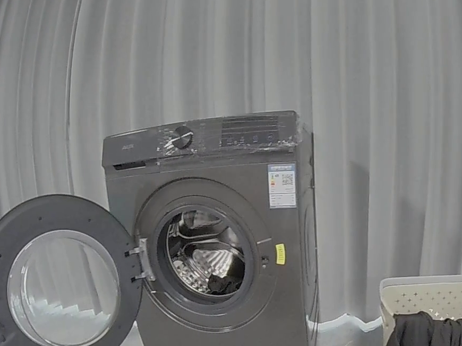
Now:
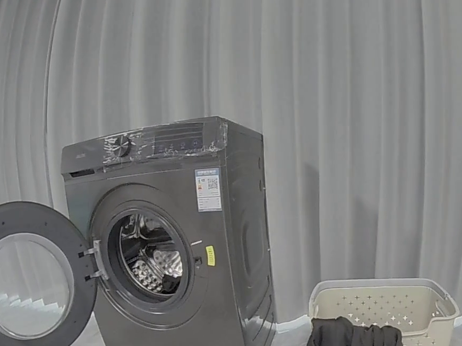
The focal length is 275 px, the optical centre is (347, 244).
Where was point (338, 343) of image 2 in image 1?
[420, 337]
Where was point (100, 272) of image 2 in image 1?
[145, 273]
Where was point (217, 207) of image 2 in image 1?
[292, 204]
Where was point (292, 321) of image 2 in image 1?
[333, 321]
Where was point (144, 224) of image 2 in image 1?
[186, 222]
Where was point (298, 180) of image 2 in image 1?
[344, 179]
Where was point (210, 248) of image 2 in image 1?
[280, 246]
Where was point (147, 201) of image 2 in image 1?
[208, 196]
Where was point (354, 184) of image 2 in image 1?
[401, 184]
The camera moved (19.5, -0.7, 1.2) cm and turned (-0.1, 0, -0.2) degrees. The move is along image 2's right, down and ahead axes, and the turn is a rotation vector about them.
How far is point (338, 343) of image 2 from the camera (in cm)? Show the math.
Match in image 1: (420, 337)
Lens distortion: too large to triangulate
Depth ≈ 60.7 cm
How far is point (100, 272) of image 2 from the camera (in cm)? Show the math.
Match in image 1: (145, 273)
Lens distortion: too large to triangulate
Depth ≈ 70.4 cm
